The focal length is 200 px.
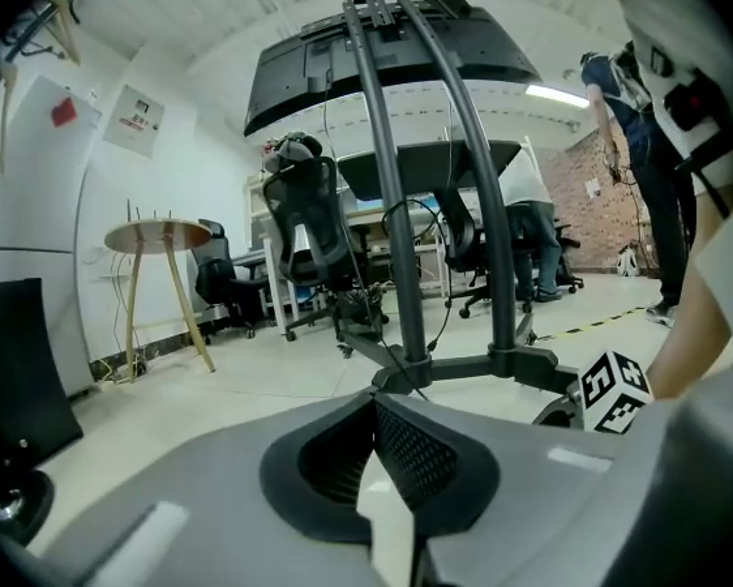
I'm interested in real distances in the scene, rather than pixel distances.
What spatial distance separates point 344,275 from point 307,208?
469 mm

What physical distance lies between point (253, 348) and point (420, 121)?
12.139ft

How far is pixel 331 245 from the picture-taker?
1.10 meters

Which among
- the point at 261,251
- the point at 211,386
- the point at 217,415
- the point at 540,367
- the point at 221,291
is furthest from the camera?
the point at 261,251

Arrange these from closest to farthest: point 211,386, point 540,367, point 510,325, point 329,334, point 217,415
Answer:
point 540,367
point 510,325
point 217,415
point 211,386
point 329,334

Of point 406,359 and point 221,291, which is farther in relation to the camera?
point 221,291

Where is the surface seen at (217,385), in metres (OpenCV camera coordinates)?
(-0.589, 0.360, 0.626)

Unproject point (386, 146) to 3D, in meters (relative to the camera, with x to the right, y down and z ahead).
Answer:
(0.042, -0.314, 0.365)

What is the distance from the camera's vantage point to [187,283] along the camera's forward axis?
134.8cm

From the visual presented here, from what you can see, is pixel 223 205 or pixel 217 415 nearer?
pixel 217 415

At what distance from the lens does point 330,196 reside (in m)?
1.06

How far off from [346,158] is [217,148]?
264.3cm

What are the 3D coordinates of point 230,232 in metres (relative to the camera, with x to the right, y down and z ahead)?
(-1.619, -0.726, 2.030)

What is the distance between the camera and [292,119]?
2.33 metres

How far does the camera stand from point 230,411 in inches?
18.23

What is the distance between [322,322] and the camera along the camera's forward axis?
5.393 feet

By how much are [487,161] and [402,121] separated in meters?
3.30

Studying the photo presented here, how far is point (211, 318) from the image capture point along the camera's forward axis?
1.74m

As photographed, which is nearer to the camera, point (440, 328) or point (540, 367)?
point (540, 367)

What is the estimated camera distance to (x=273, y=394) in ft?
1.83

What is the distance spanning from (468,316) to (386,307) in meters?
0.64

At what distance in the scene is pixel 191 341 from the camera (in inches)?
50.97

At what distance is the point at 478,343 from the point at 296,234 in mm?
1075
